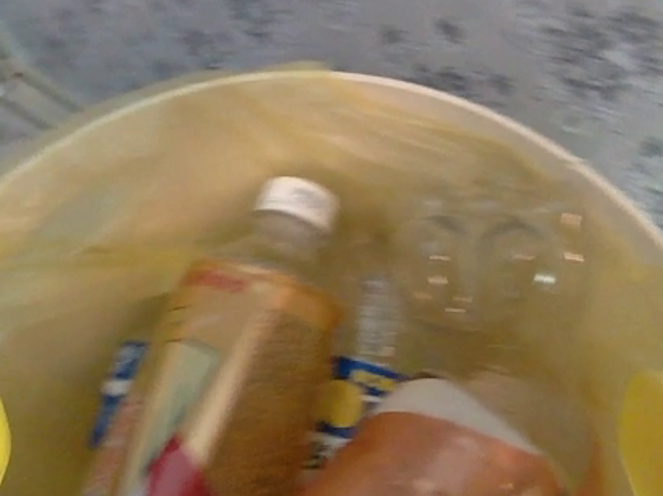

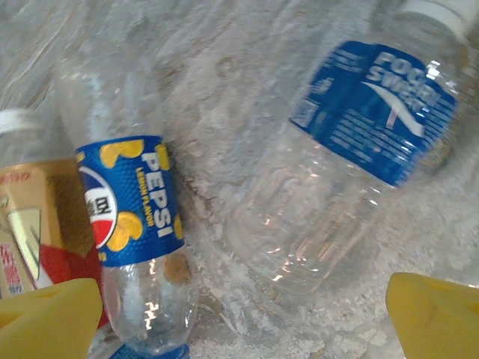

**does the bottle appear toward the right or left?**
Right

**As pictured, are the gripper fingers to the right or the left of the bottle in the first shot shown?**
Right

